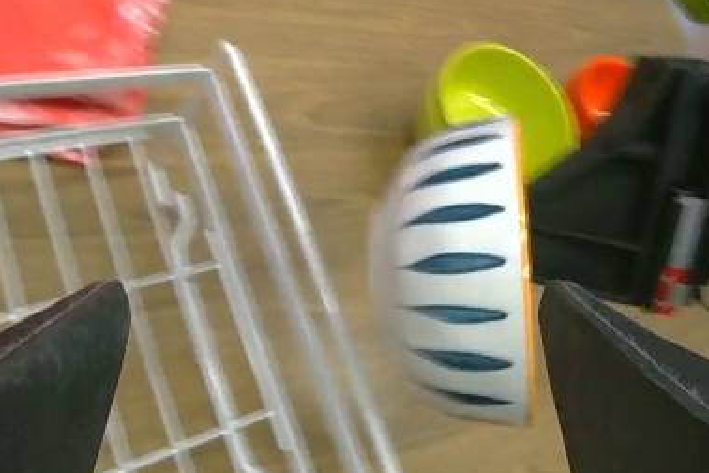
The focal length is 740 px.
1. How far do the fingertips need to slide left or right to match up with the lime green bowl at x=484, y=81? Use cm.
10 centimetres to the right
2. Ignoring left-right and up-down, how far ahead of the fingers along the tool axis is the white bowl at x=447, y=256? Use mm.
53 millimetres
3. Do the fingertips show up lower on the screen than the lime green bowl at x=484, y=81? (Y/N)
Y
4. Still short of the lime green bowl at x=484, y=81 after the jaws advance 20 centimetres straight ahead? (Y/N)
Y
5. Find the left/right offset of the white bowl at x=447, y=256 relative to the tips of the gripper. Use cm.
3 centimetres to the right
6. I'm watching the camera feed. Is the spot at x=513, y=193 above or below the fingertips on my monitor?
above
